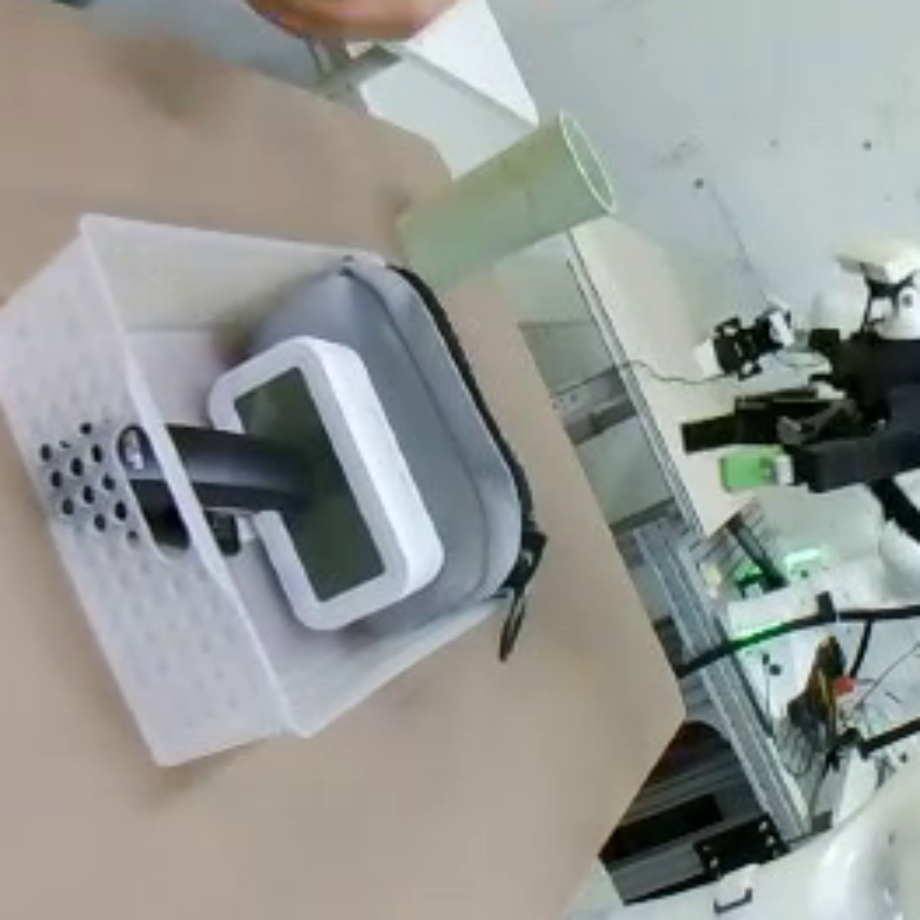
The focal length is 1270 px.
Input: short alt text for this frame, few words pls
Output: White perforated basket of items on table
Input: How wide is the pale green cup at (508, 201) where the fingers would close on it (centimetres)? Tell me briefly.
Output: About 7.4 cm.
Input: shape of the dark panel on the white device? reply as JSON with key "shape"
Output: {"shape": "rectangle"}
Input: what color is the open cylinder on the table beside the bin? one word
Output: Green
